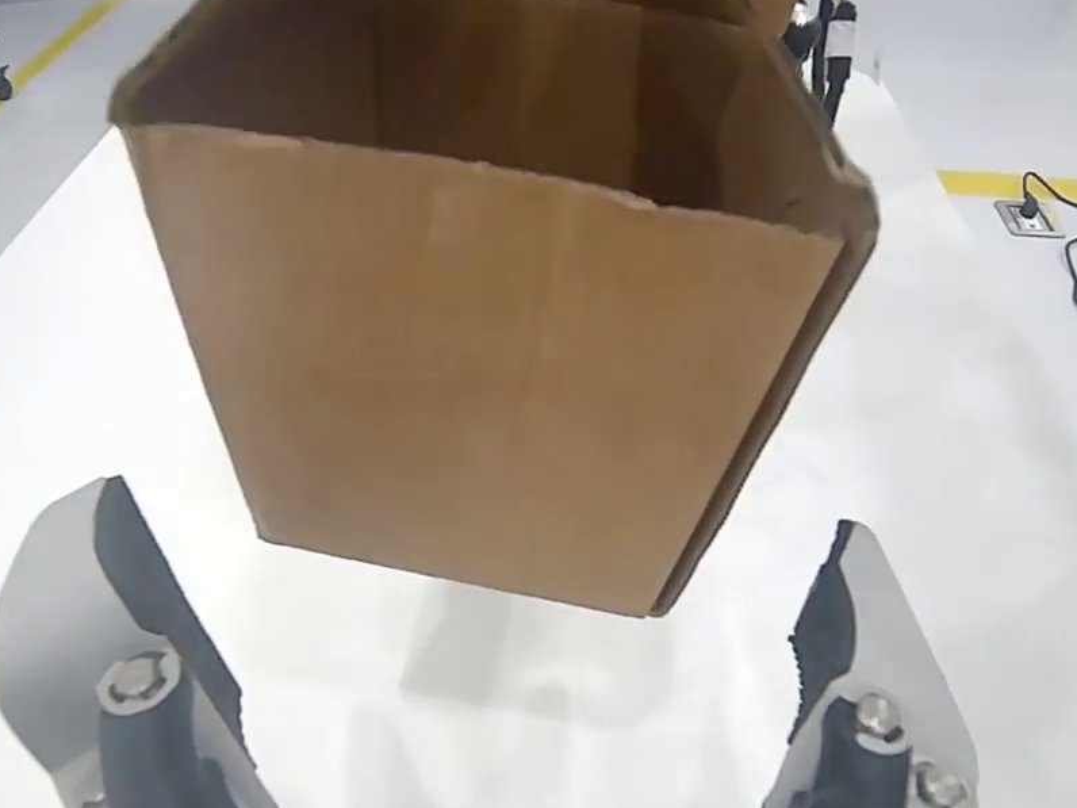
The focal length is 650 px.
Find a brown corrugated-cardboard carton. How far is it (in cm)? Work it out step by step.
Location: (513, 228)
Opposite edges: (142, 190), (870, 194)
Size in pixels = √((870 - 142)² + (194 - 190)²) = 728 px
Real size ≈ 8.3 cm
Distance = focal length · real size / size in pixels = 650 · 8.3 / 728 = 7.4 cm
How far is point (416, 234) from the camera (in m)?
0.076
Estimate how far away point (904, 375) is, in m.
0.317
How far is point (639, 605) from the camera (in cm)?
12.9
